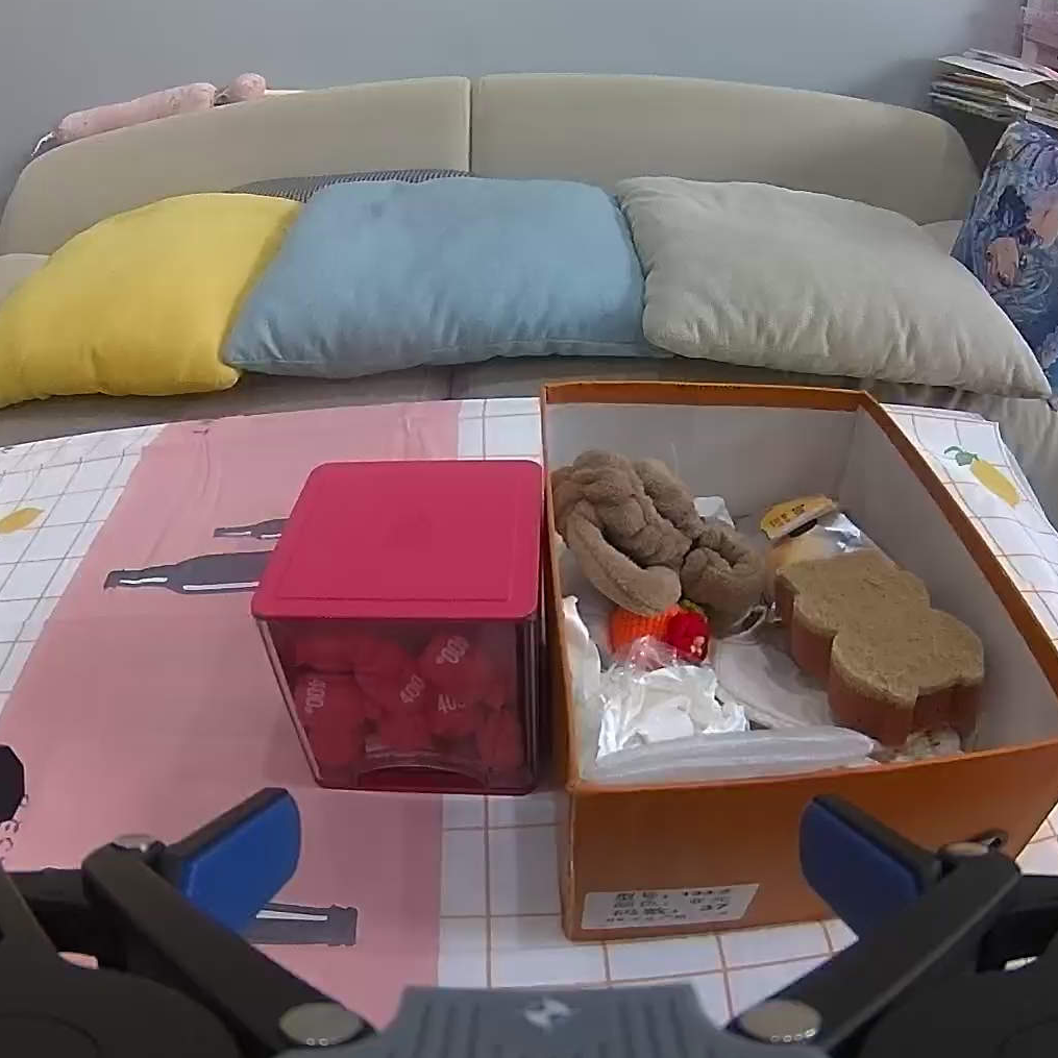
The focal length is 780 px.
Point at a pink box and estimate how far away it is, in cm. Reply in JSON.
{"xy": [399, 590], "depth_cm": 31.1}
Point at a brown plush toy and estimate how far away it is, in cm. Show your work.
Location: (631, 524)
Endpoints: (565, 467), (736, 622)
Span in the image = √((736 - 565)² + (622 - 467)²) = 231 px
Actual span ≈ 12.2 cm
Distance from the camera = focal length × actual span / span in the image = 780 × 12.2 / 231 = 41.2 cm
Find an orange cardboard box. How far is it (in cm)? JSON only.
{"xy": [648, 858], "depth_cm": 26.7}
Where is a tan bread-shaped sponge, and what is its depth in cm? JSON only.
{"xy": [897, 665], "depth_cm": 32.5}
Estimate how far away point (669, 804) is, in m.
0.245
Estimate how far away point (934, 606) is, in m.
0.383
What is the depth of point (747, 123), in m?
1.169
